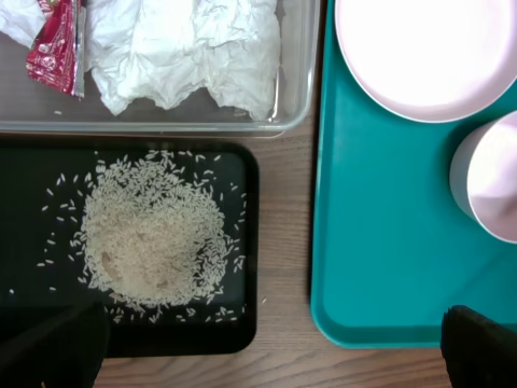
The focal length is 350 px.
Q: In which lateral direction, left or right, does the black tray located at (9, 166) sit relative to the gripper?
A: Relative to the gripper, the black tray located at (9, 166) is on the left.
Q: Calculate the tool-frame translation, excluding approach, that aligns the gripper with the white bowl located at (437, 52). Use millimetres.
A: The sideways and vertical offset from the gripper's axis to the white bowl located at (437, 52) is 151 millimetres right and 49 millimetres up.
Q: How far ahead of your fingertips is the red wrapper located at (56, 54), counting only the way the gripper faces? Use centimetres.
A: The approach depth from the fingertips to the red wrapper located at (56, 54) is about 19.9 centimetres.
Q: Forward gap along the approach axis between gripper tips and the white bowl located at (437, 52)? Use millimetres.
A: In the gripper's forward direction, the gap from the tips to the white bowl located at (437, 52) measures 282 millimetres.
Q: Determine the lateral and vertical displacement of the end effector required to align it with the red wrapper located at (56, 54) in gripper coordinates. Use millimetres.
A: In the gripper frame, pointing the fingers straight at the red wrapper located at (56, 54) calls for a shift of 159 millimetres left and 53 millimetres up.
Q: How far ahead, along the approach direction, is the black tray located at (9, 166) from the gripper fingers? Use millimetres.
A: Counting only the direction the gripper points, the black tray located at (9, 166) is ahead of the jaw tips by 212 millimetres.
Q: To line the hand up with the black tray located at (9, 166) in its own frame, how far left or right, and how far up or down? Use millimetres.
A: Aligning the claw with the black tray located at (9, 166) in the gripper frame takes 234 millimetres left and 39 millimetres down.
